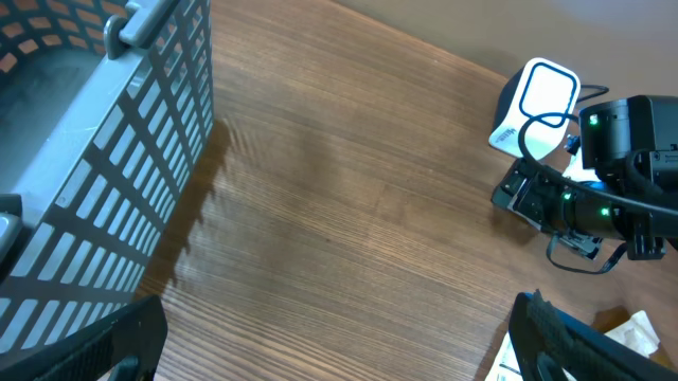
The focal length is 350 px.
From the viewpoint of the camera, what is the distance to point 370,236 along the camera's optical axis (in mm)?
446

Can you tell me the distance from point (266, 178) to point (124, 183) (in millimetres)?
220

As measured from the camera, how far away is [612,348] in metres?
0.064

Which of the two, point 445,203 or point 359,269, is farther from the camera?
point 445,203

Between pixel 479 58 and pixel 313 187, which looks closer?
pixel 313 187

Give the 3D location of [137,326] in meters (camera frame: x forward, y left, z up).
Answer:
(0.082, 0.049, -0.033)

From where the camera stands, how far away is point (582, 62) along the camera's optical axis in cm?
53.7

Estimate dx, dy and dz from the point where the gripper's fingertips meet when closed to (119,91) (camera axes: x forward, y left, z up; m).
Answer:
(0.066, 0.103, 0.081)

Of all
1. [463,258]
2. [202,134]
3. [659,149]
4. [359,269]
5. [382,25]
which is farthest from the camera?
[382,25]

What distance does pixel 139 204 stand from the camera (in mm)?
270

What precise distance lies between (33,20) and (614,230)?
632 mm

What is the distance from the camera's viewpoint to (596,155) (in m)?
0.307

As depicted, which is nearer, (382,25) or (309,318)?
(309,318)

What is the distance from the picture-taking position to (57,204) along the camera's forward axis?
0.170 m

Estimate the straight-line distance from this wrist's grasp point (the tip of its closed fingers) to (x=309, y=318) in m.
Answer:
0.325

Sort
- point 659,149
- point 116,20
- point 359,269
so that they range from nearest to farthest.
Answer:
1. point 116,20
2. point 659,149
3. point 359,269

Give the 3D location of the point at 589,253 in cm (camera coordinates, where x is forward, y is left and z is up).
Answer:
(41.2, -30.3, -7.5)

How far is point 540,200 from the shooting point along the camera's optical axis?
40.2 cm

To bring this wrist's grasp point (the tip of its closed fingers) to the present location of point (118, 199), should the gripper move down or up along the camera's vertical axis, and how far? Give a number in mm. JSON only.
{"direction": "up", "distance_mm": 28}

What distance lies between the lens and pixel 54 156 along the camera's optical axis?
14.4 cm

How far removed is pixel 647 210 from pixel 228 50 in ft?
1.693

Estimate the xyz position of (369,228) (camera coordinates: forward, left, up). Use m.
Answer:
(0.450, -0.038, -0.048)

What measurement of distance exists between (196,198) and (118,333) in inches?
14.49

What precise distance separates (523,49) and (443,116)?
0.176 meters

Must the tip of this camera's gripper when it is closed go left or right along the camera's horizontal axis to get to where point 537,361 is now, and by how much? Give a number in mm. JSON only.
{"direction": "right", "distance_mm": 49}

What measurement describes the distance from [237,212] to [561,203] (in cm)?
36.9

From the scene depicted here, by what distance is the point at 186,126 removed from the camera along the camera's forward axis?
1.042 ft
